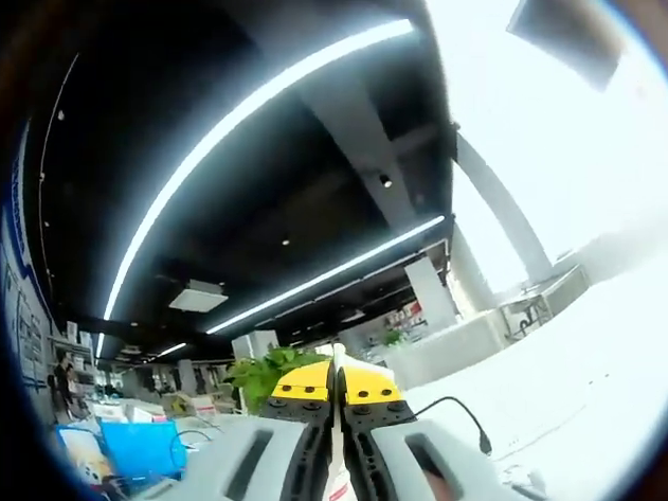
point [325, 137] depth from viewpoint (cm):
207.0
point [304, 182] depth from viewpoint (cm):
247.5
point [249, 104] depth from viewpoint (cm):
127.8
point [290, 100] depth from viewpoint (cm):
164.3
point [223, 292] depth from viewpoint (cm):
364.9
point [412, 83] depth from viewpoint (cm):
173.7
